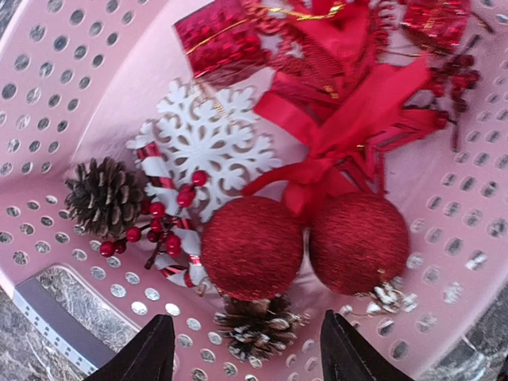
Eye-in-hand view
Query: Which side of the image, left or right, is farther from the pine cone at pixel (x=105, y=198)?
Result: Right.
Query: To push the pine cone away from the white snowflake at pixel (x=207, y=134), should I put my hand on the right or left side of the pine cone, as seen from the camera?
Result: Right.
